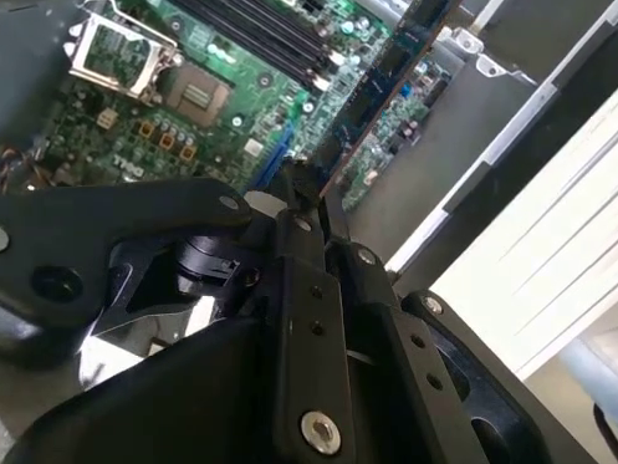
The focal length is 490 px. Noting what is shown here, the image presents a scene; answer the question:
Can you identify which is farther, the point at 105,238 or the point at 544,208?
the point at 544,208

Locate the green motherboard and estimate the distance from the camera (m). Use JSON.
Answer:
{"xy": [207, 105], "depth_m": 0.377}

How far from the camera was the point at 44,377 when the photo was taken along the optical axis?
6.5cm

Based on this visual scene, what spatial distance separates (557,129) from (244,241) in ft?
0.603

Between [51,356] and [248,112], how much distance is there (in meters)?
0.335

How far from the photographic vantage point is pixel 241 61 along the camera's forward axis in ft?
1.190

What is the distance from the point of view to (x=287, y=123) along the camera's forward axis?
15.22 inches

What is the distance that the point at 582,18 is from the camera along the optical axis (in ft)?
0.759

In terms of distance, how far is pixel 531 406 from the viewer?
0.314 feet

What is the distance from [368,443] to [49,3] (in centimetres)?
30.7

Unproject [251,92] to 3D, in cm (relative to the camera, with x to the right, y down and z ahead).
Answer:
(-4.4, -10.7, 37.4)

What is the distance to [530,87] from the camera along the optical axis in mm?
236

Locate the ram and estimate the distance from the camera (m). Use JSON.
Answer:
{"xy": [398, 49], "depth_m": 0.146}

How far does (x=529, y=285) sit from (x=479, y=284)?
5.2 cm

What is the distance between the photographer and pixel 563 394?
1709 mm

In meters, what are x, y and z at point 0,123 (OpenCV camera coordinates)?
(-0.194, -0.068, 0.297)

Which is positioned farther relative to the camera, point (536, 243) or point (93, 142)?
point (536, 243)

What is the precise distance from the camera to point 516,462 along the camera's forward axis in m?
0.089

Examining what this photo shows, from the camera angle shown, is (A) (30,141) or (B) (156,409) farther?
(A) (30,141)
